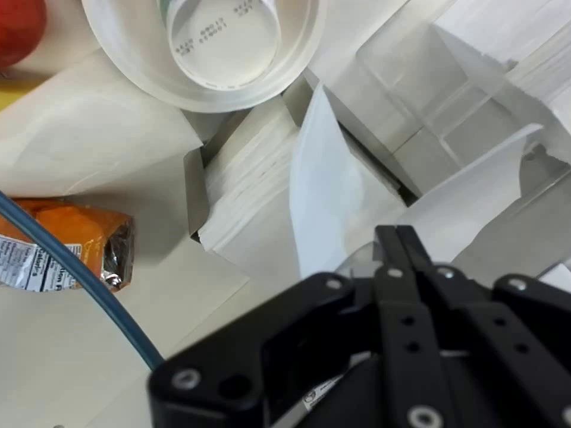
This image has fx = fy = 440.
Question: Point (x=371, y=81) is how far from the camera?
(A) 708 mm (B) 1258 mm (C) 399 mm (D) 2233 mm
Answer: (C)

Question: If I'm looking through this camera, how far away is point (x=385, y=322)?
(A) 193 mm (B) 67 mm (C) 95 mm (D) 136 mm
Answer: (C)

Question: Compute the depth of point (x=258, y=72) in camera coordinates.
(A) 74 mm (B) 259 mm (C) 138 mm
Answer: (B)

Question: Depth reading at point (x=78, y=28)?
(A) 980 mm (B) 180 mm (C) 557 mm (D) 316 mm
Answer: (D)

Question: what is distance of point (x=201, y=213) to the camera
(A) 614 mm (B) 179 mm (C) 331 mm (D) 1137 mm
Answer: (C)

